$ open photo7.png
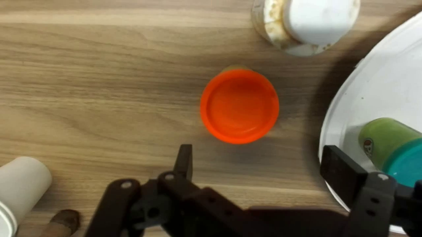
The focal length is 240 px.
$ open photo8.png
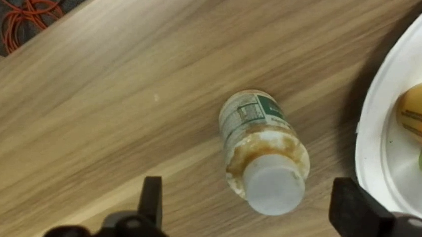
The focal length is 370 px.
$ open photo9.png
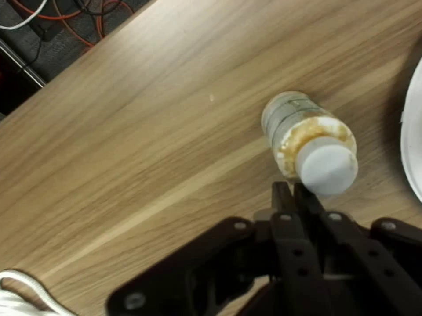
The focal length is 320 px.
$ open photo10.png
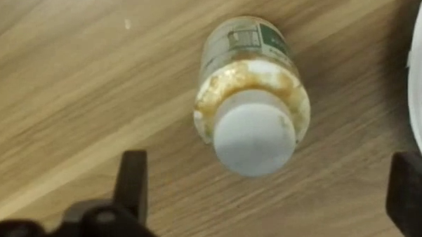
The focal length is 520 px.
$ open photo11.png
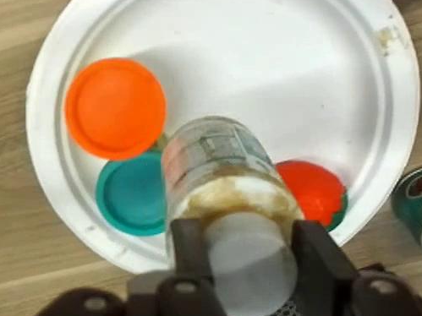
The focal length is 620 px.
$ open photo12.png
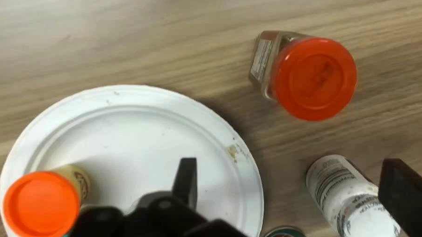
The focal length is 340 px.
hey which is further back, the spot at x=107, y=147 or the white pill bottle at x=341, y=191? spot at x=107, y=147
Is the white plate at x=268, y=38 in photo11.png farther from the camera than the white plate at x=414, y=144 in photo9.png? Yep.
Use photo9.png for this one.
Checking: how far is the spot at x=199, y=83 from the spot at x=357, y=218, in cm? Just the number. 17.1
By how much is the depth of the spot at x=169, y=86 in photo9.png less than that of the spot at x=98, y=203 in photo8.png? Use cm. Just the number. 4.1
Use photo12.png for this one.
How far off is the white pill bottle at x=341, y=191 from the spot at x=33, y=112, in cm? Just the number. 25.2
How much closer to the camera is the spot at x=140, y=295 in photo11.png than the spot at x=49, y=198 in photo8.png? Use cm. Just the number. 14.3
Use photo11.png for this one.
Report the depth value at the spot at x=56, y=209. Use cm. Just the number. 36.9
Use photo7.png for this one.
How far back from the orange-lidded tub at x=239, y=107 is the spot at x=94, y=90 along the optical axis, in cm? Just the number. 5.8
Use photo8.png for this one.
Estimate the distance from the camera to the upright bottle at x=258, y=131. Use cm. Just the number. 18.1
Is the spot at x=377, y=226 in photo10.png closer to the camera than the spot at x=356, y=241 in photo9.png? Nope.
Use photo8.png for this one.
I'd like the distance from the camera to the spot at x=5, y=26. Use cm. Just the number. 126.5
